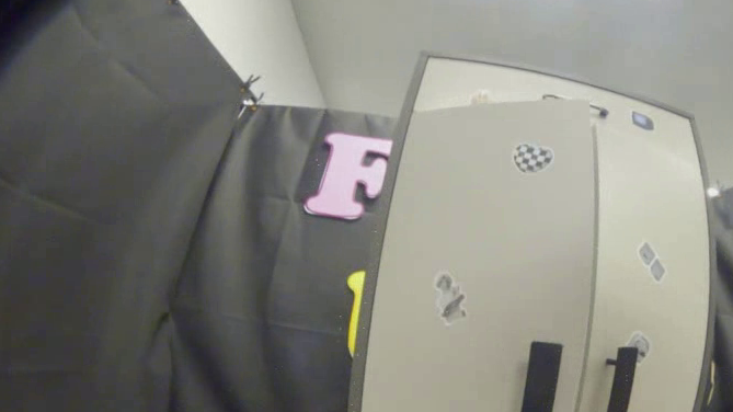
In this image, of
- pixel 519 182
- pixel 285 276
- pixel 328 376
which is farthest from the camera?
pixel 285 276

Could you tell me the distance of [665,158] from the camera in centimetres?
44.0

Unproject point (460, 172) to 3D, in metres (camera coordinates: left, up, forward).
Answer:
(-0.109, 0.047, 0.405)

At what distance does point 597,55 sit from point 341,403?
92.87 inches

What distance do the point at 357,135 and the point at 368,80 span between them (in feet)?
5.318

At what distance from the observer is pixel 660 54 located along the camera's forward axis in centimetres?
134.0

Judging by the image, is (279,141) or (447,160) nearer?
(447,160)

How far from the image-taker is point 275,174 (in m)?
1.156

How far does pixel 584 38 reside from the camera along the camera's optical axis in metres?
1.562

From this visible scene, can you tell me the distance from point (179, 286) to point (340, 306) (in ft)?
1.678

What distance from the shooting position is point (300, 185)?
1.143 meters

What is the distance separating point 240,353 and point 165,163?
2.182 ft

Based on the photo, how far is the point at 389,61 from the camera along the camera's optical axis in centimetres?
237.4

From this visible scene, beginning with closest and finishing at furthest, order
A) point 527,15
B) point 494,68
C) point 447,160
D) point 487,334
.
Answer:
point 487,334 → point 447,160 → point 494,68 → point 527,15

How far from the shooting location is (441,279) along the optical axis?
35.6 centimetres

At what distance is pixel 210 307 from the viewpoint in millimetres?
924

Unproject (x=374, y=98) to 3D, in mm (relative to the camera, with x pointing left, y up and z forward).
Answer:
(-21, 1029, 2824)

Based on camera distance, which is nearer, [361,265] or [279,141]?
[361,265]

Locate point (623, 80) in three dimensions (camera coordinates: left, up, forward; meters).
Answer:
(-1.522, 1.033, 1.672)

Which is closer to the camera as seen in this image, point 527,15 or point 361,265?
point 361,265

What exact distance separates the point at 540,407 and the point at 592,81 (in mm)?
629

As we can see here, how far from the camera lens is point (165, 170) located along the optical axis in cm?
94.3

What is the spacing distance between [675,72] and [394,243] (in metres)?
2.255
